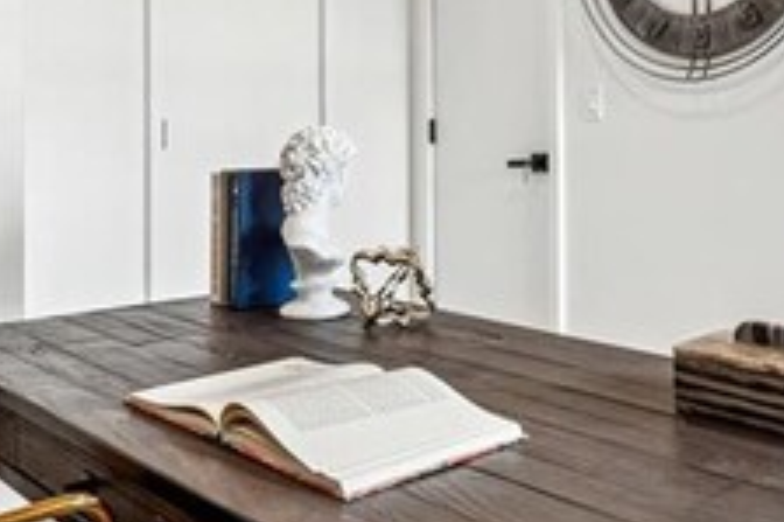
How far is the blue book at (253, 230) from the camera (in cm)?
200.6
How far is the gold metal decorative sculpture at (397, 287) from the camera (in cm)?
185.8
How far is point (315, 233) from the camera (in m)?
1.90
